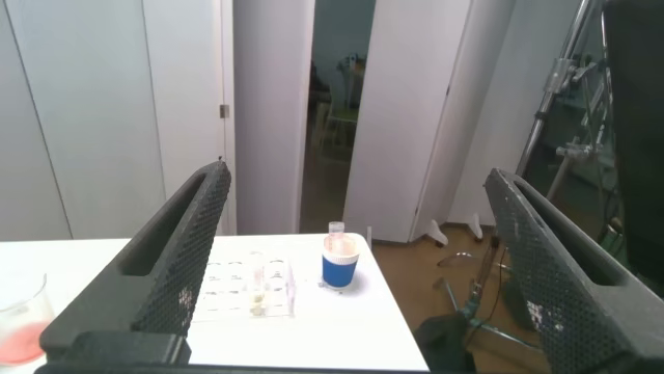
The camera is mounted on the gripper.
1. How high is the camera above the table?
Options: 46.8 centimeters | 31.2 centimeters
46.8 centimeters
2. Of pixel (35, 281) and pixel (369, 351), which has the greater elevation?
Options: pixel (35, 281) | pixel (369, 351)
pixel (35, 281)
